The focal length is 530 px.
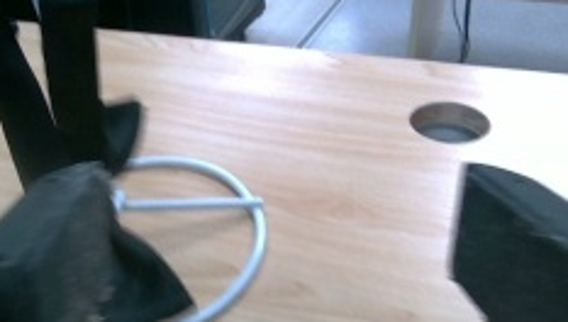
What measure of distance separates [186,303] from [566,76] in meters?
0.318

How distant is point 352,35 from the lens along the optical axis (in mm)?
1972

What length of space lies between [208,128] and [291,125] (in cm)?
5.6

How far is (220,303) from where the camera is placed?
236mm

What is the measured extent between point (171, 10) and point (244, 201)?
4.224 ft

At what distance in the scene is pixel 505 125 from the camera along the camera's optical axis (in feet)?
1.149

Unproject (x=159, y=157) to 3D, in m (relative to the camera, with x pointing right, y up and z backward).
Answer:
(-0.078, 0.002, -0.325)

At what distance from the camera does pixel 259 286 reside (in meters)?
0.249

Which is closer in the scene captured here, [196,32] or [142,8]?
[142,8]

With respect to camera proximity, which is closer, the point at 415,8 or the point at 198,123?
the point at 198,123

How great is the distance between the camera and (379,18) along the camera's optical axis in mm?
2092

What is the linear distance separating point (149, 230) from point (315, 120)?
0.139m

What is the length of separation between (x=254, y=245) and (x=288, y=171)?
0.067m

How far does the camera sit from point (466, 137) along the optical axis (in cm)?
34.1

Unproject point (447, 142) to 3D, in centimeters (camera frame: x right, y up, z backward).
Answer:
(10.0, 1.1, -33.7)

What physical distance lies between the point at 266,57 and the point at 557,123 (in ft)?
0.713

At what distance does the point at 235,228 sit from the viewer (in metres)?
0.281

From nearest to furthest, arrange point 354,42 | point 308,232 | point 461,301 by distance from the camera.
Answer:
1. point 461,301
2. point 308,232
3. point 354,42

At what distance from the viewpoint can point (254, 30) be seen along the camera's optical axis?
2069mm

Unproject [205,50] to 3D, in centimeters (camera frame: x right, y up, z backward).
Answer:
(-6.9, 9.7, -46.1)

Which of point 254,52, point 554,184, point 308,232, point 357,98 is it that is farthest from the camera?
point 254,52

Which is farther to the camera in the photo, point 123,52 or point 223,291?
point 123,52

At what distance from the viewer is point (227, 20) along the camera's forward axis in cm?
181.4
